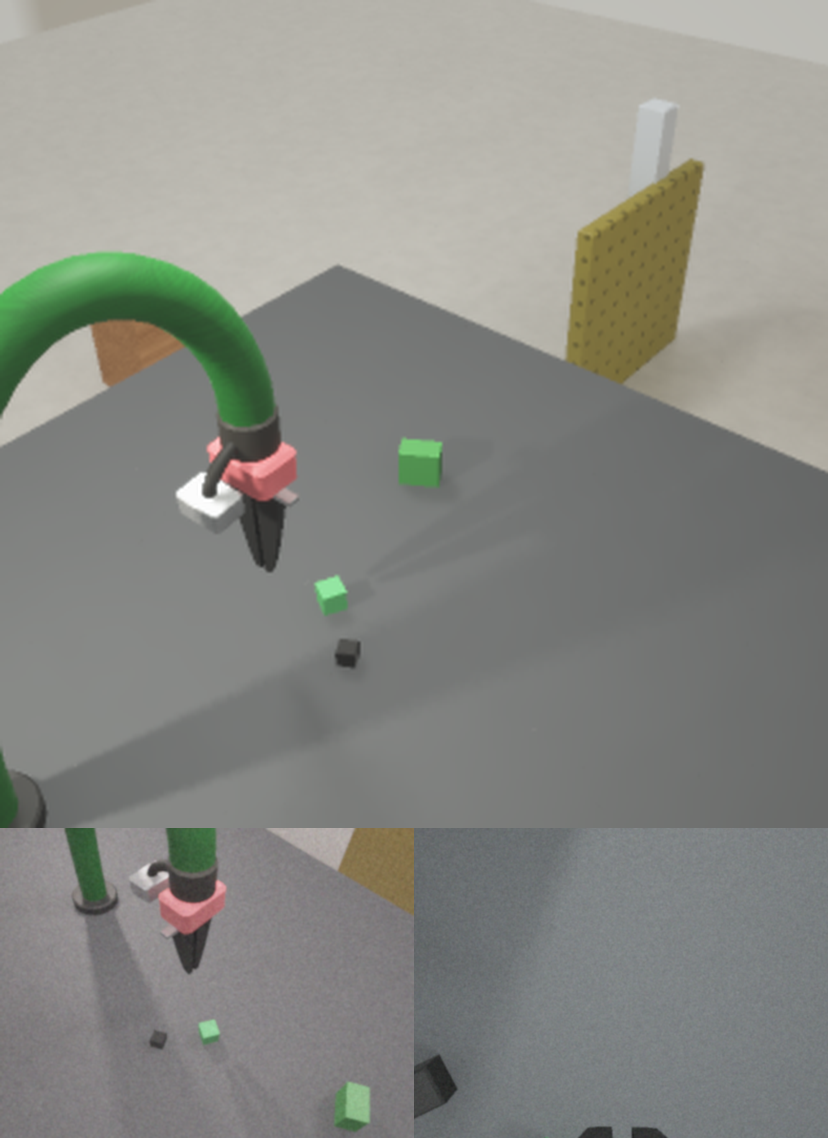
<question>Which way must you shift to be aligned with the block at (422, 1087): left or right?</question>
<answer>left</answer>
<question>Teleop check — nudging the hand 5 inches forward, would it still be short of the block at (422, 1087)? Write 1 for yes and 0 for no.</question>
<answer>0</answer>
